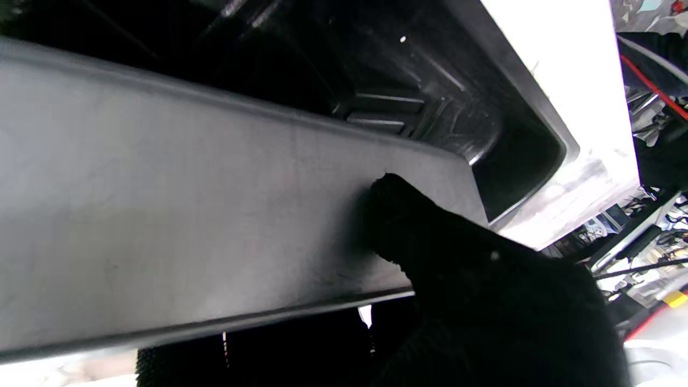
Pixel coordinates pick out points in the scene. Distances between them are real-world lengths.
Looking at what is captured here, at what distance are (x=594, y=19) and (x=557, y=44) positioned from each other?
27 mm

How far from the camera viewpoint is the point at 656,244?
702mm

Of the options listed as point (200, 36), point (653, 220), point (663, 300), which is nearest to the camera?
point (200, 36)

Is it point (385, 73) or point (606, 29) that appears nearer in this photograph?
point (385, 73)

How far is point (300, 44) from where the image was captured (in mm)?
131

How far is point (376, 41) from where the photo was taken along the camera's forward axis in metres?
0.142

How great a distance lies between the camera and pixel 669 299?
0.250 meters

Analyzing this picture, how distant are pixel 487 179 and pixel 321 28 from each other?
0.202 metres

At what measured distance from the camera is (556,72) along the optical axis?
8.67 inches

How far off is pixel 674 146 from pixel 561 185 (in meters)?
1.635

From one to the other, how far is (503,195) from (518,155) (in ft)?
0.124

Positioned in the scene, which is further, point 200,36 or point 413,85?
point 413,85

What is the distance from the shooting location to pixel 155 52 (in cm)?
11.3

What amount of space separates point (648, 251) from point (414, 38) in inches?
37.18

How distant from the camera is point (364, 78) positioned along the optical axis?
15.5cm

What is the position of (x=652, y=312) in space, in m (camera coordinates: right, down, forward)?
(0.277, 0.102, 0.252)

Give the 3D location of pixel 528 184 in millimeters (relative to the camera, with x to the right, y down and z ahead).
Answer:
(157, -10, 239)

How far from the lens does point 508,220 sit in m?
0.278

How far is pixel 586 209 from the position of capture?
1.914 ft

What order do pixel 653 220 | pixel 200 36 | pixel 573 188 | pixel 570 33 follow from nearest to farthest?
pixel 200 36, pixel 570 33, pixel 573 188, pixel 653 220

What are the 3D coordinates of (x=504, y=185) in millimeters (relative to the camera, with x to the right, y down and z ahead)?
(145, -9, 253)

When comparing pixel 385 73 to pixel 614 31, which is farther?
pixel 614 31

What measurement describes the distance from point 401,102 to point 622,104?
0.283 m
